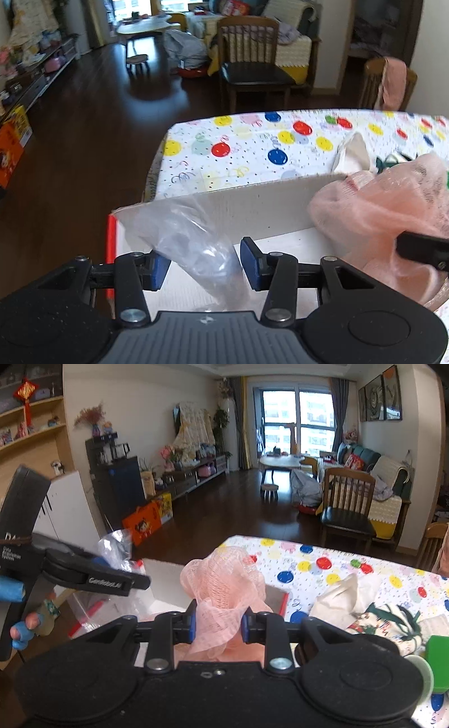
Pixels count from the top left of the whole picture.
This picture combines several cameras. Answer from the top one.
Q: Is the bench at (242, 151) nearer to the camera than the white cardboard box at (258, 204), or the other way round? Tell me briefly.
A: The white cardboard box, I think.
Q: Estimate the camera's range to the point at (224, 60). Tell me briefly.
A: Approximately 5.4 feet.
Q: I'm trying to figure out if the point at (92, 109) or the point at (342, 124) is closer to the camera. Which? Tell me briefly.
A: The point at (342, 124) is closest.
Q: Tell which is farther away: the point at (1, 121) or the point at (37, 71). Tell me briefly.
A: The point at (37, 71) is more distant.
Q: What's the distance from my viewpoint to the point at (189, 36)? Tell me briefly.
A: It's 6.7 feet away.
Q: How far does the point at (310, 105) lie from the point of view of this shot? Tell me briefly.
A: The point at (310, 105) sits about 6.4 feet away.
